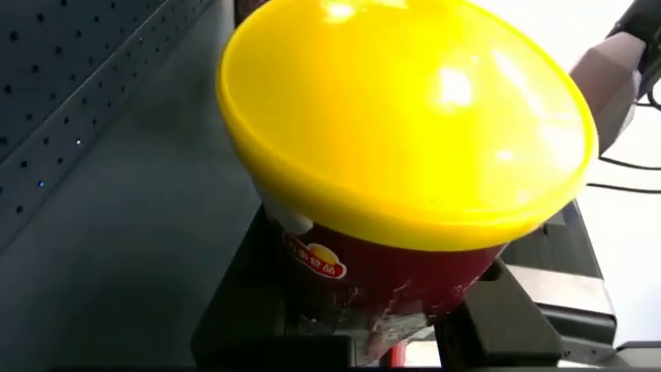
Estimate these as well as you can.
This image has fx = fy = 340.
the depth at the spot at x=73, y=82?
approximately 27.3cm

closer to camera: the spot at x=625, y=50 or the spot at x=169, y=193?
the spot at x=169, y=193

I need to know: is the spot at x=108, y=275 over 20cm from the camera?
yep

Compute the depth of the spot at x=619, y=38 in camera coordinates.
approximately 39.6cm

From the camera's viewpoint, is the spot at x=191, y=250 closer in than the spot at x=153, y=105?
yep

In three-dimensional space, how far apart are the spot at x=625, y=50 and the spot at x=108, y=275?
approximately 57.1cm

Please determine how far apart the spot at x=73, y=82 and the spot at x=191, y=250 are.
approximately 16.8cm

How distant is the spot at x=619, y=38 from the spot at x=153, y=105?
approximately 52.8cm

